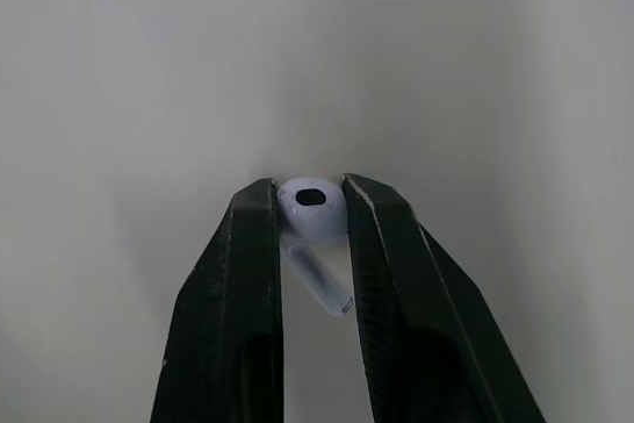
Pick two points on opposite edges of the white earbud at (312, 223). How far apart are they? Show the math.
Physical size ≈ 2.7 cm
Edge pixels: (310, 177), (317, 299)
Apparent size = sqrt((317 - 310)^2 + (299 - 177)^2) = 122 px
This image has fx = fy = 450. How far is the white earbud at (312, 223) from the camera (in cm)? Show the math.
Depth = focal length * physical size / apparent size = 450 * 2.7 / 122 = 10.0 cm
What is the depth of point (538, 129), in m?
0.097
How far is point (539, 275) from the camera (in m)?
0.105
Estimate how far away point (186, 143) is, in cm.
10.2
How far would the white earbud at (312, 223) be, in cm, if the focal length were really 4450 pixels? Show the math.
Depth = focal length * physical size / apparent size = 4450 * 2.7 / 122 = 98.5 cm
